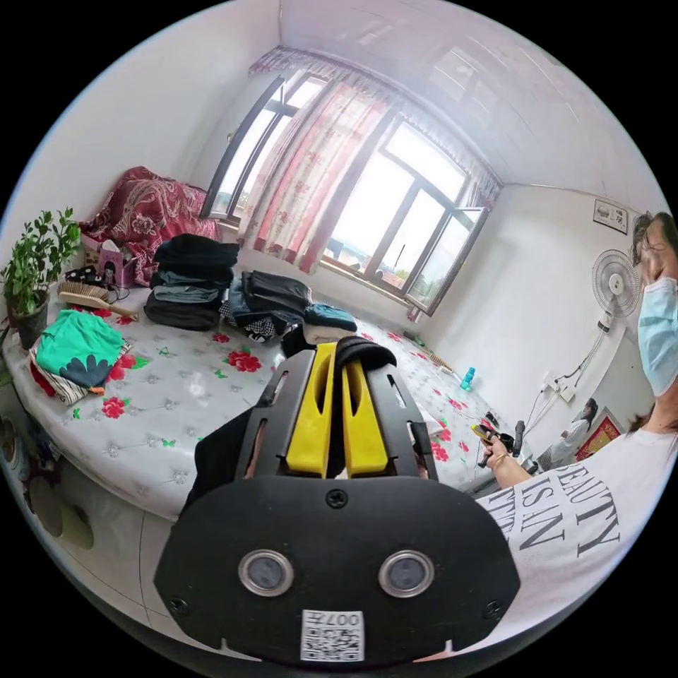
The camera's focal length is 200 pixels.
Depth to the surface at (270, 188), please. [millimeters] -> 1429 millimeters
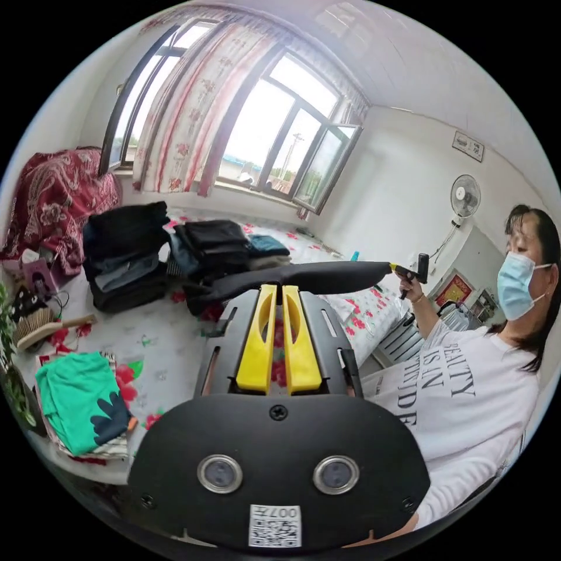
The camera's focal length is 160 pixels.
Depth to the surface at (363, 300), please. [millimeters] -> 1476 millimeters
